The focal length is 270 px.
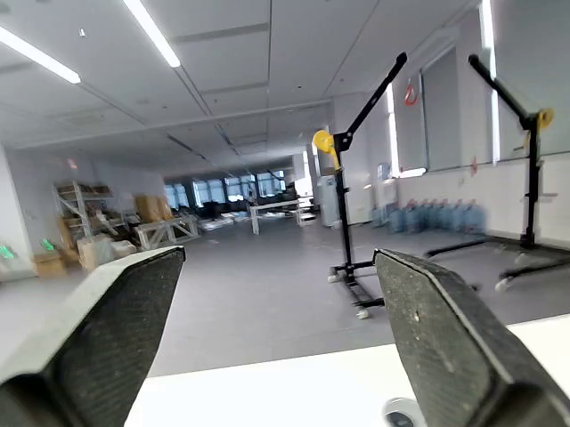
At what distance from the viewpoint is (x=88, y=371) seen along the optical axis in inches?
2.10

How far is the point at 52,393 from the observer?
0.04 metres

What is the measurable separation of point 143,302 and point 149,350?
1.4cm

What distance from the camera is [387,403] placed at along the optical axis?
323 millimetres

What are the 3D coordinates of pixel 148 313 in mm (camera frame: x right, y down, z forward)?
(-37, 22, 73)

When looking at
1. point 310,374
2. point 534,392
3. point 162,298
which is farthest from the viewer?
point 310,374

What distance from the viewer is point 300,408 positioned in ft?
1.06

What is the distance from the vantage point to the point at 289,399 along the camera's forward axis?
337 millimetres

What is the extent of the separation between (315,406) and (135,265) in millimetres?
335

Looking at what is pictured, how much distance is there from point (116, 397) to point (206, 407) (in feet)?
1.09

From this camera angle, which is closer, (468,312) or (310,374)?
(468,312)

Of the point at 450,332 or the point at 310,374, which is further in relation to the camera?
the point at 310,374

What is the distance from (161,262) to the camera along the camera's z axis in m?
0.08

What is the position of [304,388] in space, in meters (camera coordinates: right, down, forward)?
(0.025, 0.204, 0.355)

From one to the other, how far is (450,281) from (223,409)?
354 millimetres

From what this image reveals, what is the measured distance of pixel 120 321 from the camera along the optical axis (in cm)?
6.3

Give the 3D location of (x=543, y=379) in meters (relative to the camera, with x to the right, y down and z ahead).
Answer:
(0.042, 0.024, 0.043)

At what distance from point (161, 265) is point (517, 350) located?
0.279 feet

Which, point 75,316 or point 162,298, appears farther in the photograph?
point 162,298

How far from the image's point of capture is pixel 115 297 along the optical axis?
0.06 m

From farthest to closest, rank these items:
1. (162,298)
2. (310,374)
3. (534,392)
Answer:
(310,374)
(162,298)
(534,392)

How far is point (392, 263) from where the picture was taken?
0.08 m

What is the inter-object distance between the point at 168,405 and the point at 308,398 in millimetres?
176
